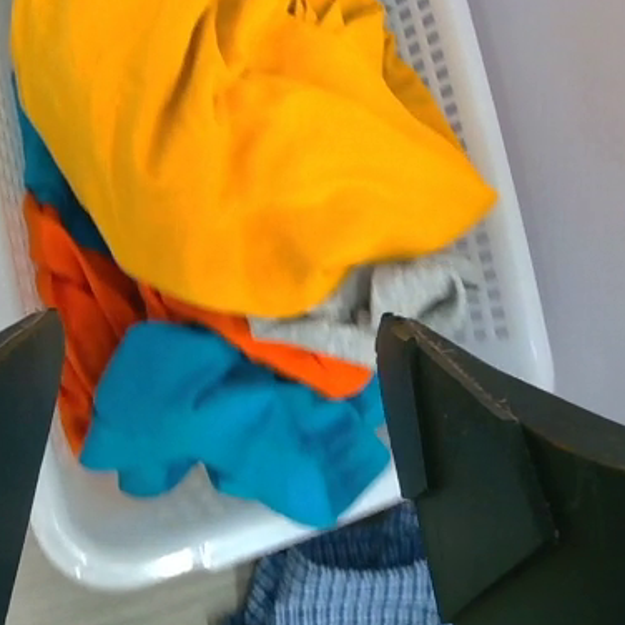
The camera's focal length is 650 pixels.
(1) For alignment with the blue checked cloth at (x=348, y=590), would you move the gripper left or right?
Solution: right
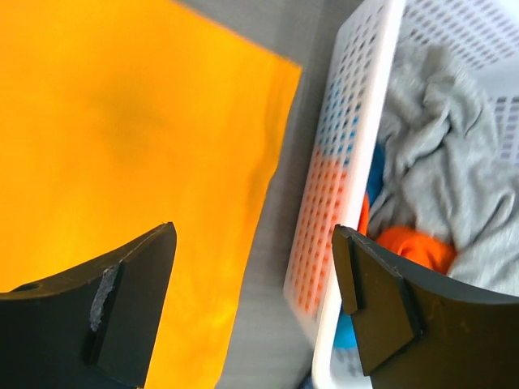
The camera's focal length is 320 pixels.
(2) For alignment with the orange cloth at (x=418, y=247), would you move the gripper left or right?
Solution: right
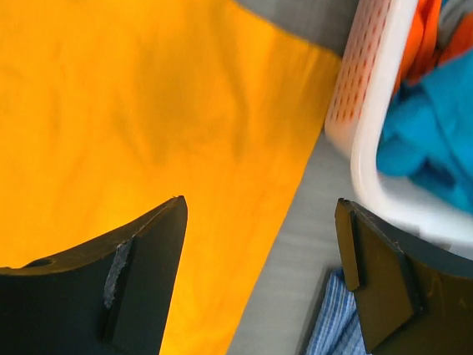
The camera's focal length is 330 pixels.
(3) For alignment with the orange cloth at (x=418, y=58), would you move the gripper left or right?
Solution: right
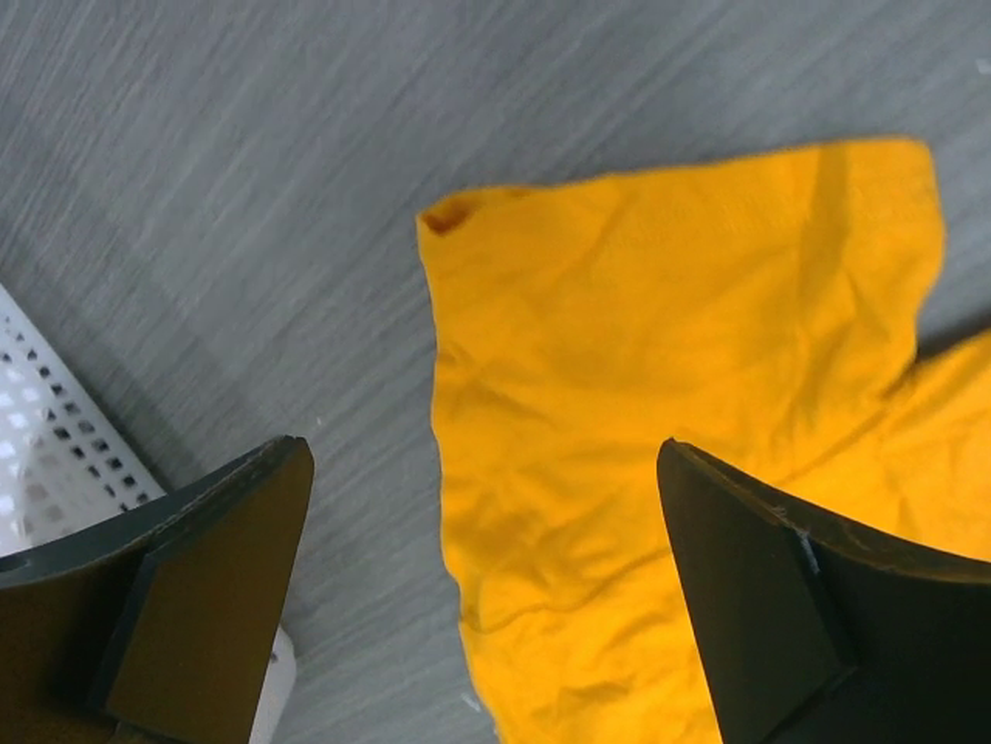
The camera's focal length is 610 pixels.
(4) For alignment with the cloth at (x=723, y=309), would you move the gripper left or right?
Solution: right
